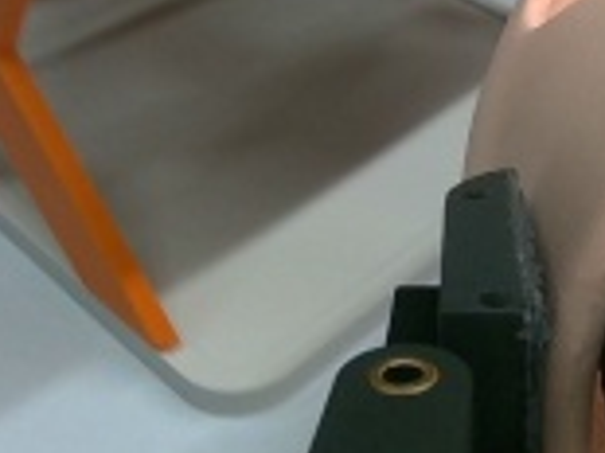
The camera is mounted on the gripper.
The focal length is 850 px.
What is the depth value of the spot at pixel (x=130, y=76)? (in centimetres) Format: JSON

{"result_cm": 36.9}

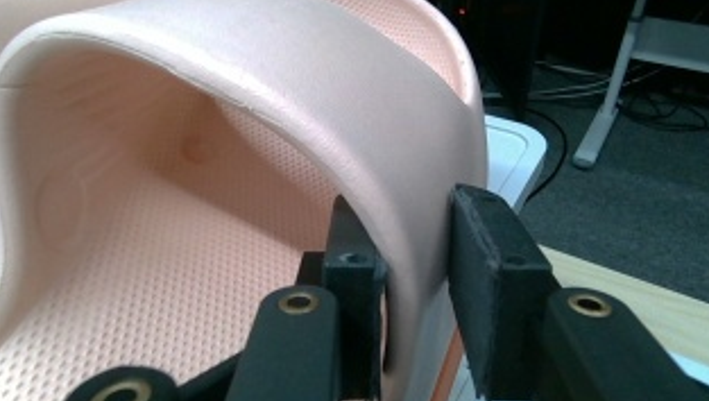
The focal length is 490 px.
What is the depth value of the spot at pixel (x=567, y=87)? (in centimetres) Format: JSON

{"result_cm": 201.1}

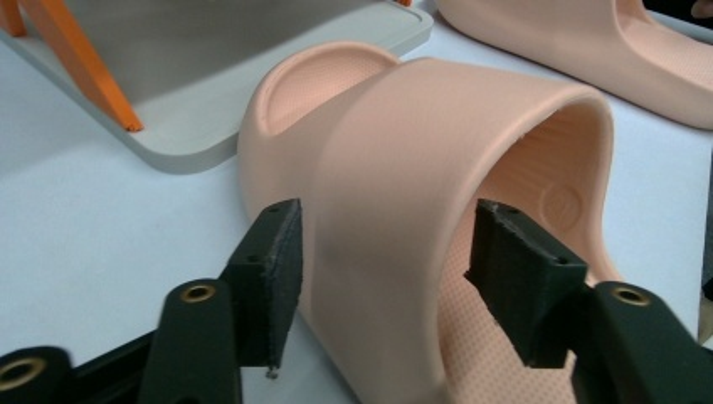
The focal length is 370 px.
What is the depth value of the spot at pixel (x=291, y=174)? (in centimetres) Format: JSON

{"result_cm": 10.9}

